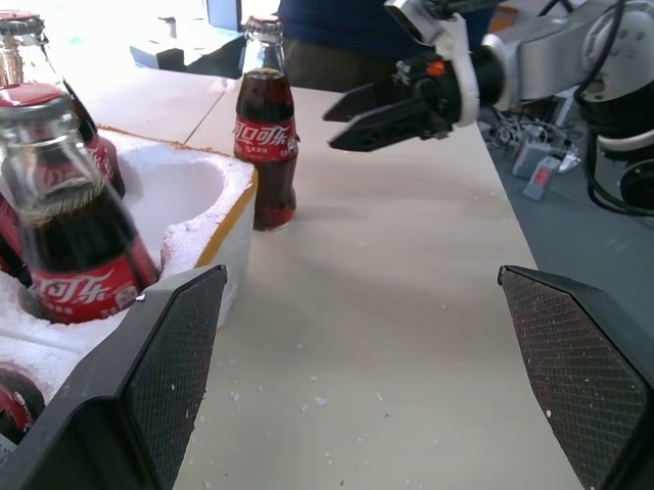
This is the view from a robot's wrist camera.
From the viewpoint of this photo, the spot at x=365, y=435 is 246 millimeters away.
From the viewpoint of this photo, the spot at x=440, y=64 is 307 millimeters away.
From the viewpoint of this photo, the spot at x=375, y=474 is 230 millimeters away.
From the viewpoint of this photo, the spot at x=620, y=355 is 62 millimeters away.
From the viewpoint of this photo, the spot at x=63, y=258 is 175 millimeters away.
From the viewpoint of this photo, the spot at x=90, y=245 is 178 millimeters away.
